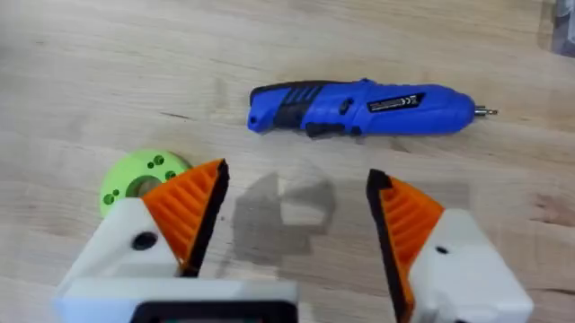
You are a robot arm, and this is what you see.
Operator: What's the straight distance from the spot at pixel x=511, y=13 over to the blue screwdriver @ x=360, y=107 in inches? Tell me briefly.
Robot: Around 8.1 in.
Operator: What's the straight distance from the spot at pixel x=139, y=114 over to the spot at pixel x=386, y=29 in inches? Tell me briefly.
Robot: Around 10.6 in.
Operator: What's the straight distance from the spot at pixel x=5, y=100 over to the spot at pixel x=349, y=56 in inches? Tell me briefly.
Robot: Around 14.3 in.
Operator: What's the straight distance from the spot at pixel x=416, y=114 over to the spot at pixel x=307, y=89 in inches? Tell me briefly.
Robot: Around 3.8 in.
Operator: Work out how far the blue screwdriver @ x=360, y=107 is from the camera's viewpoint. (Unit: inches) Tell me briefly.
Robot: It's 11.2 in away.
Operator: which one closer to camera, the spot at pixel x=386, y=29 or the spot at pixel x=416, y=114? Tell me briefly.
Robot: It looks like the spot at pixel x=416, y=114 is nearer.
